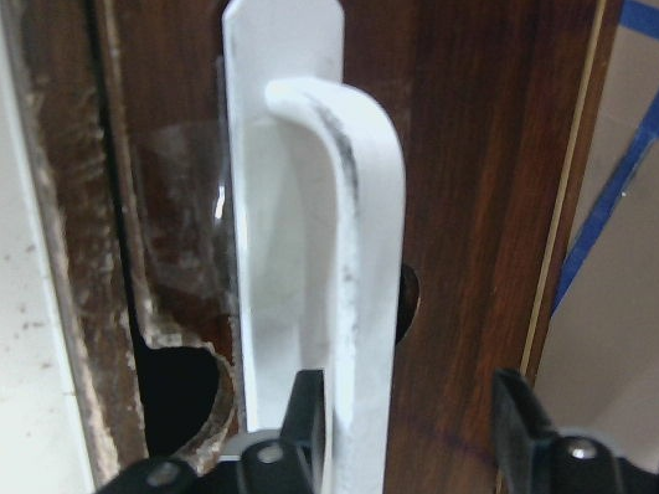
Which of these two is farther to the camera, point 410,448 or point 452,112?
point 410,448

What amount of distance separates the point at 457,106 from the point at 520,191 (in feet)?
0.189

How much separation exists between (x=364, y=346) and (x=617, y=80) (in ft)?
0.545

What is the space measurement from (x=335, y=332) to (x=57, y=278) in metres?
0.060

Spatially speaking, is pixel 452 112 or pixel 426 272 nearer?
pixel 452 112

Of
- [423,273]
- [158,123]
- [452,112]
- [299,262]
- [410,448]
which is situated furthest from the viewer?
[410,448]

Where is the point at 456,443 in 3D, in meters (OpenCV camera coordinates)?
(0.058, 0.091, 0.263)

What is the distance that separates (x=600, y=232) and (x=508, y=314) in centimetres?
5.3

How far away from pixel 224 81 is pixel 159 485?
3.12 inches

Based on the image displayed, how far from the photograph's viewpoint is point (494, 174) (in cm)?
20.4

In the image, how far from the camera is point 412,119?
16.8 cm

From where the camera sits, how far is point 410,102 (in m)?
0.165

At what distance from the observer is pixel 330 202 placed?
142mm

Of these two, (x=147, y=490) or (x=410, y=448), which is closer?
(x=147, y=490)

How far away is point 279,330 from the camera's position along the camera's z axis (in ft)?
0.488

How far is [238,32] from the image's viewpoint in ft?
0.389

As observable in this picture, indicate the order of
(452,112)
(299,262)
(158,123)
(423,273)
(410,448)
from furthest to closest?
(410,448) > (423,273) > (452,112) > (299,262) > (158,123)

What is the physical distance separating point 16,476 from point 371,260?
100 millimetres

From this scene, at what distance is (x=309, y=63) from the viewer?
129 millimetres

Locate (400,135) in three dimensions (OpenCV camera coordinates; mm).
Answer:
(20, -32, 167)

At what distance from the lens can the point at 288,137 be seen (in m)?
0.130

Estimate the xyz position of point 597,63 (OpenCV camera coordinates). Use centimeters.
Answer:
(10.3, -7.1, 21.8)

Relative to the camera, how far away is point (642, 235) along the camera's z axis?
8.97 inches
